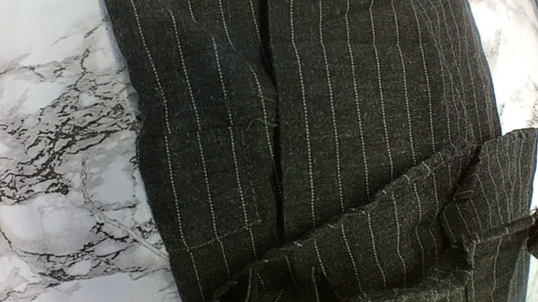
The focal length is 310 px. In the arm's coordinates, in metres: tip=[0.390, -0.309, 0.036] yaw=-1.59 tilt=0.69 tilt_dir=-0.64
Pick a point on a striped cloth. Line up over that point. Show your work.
Striped cloth: pixel (299, 43)
Where the gripper would land: (273, 279)
Offset right in the image ≈ 0.011 m
Offset up in the image ≈ 0.085 m
Image right, in the arm's axes = (cos(yaw), sin(yaw)) = (cos(-1.59), sin(-1.59)) = (-0.019, -1.000)
Image up, in the arm's axes = (-sin(yaw), cos(yaw)) = (1.000, -0.019)
Move = offset right × image right + offset up × image up = 0.011 × (-0.019, -1.000) + 0.085 × (1.000, -0.019) = (0.085, -0.013) m
Target = tip + move = (0.390, -0.309) + (0.085, -0.013) = (0.475, -0.322) m
Length of the move = √(0.085² + (-0.013)²) = 0.086 m
Lined up before the move (within 0.02 m)? 0.086 ≥ 0.02, so no
